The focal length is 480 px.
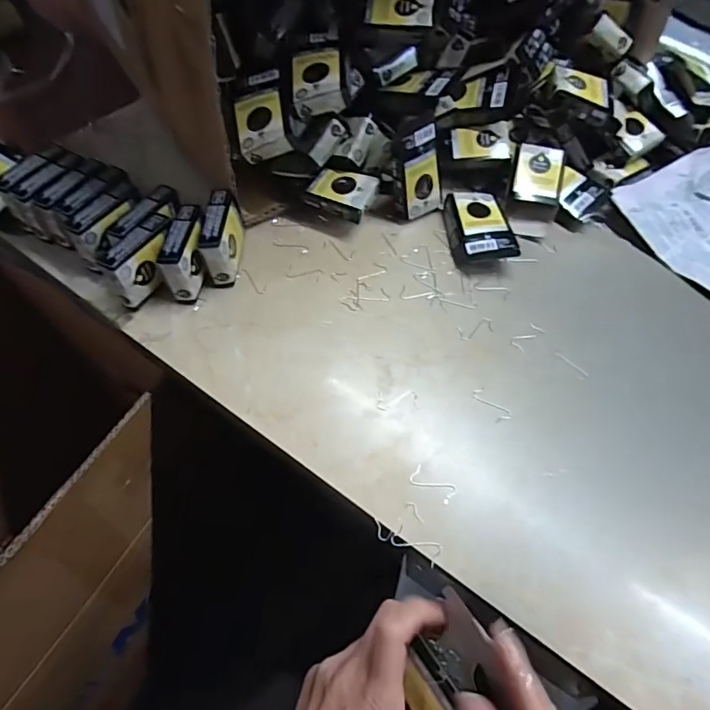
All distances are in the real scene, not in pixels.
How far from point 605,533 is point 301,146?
44.5cm

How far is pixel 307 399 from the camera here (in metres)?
0.41

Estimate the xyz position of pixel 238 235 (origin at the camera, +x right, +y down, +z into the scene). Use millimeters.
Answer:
(-112, -115, 457)

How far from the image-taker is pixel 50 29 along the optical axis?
66.0cm

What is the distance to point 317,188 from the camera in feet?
1.61

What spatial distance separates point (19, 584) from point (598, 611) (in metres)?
0.44

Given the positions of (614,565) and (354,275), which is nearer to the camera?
(614,565)

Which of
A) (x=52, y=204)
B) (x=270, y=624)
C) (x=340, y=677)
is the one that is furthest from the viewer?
(x=270, y=624)

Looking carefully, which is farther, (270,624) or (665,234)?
(270,624)

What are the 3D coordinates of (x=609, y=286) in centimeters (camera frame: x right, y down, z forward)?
(26.4, -7.1, 49.4)

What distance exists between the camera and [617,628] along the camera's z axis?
0.33 metres

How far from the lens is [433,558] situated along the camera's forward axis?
1.112 feet

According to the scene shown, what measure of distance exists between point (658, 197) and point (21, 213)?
0.67 meters

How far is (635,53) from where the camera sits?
55.0 cm

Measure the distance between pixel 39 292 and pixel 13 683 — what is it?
413 millimetres

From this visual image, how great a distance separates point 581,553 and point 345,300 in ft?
0.94

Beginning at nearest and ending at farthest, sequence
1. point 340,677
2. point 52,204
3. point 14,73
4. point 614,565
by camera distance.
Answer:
point 340,677 → point 614,565 → point 52,204 → point 14,73

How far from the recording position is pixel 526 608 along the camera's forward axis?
32.6cm

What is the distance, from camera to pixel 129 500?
46.7 cm

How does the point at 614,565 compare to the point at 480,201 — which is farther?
the point at 480,201

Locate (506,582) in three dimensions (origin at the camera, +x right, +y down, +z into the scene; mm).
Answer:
(106, 159, 334)

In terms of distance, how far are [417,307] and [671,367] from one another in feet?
0.80

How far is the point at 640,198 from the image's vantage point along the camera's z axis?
1.743 feet
